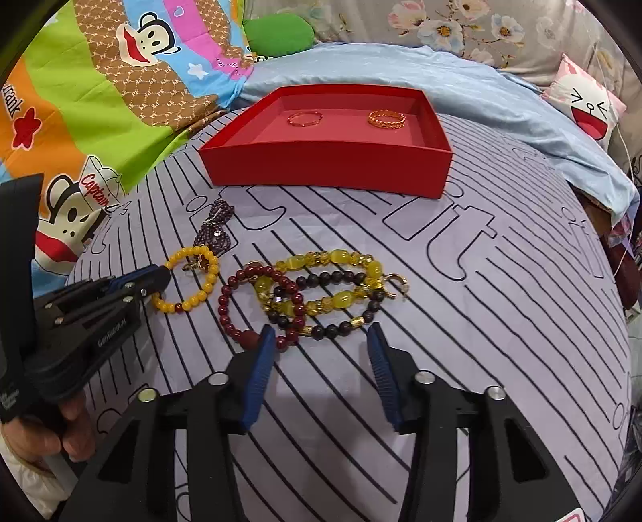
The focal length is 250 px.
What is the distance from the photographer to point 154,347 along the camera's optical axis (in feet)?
0.48

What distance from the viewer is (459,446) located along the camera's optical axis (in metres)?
0.10

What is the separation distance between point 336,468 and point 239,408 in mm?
78

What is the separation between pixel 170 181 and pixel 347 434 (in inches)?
13.58

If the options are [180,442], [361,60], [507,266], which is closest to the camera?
[180,442]

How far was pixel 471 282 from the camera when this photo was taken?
15.4cm

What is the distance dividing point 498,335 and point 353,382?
0.329 feet

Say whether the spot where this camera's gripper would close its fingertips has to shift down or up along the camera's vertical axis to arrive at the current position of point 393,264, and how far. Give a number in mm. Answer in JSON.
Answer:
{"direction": "up", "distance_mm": 40}

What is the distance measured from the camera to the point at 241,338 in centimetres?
14.4

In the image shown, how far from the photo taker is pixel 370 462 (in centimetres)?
10.0

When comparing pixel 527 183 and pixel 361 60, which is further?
pixel 361 60

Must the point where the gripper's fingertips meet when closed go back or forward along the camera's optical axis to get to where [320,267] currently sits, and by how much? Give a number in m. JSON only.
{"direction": "forward", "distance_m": 0.047}

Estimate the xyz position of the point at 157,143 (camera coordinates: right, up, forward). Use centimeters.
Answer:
(-30.4, 23.2, 33.9)

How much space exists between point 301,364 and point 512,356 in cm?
13.7

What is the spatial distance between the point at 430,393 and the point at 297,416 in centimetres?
8.3

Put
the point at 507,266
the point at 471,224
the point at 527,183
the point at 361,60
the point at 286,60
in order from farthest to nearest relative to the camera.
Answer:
the point at 286,60 > the point at 361,60 > the point at 527,183 > the point at 471,224 > the point at 507,266

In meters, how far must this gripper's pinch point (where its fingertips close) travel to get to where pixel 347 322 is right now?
0.02

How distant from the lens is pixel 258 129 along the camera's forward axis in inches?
12.19

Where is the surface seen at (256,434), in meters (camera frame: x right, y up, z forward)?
(-0.037, -0.092, 0.114)

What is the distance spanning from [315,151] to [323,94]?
240 mm

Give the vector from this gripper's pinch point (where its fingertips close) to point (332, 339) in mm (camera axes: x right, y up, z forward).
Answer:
(5, -5, 16)

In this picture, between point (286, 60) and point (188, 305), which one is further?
point (286, 60)

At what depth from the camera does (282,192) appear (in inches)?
8.94

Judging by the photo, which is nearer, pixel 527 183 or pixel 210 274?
pixel 210 274

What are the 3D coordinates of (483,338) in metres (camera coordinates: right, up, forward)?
(0.103, -0.044, 0.131)

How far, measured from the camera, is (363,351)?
5.46 inches

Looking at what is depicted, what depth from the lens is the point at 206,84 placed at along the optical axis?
1.410ft
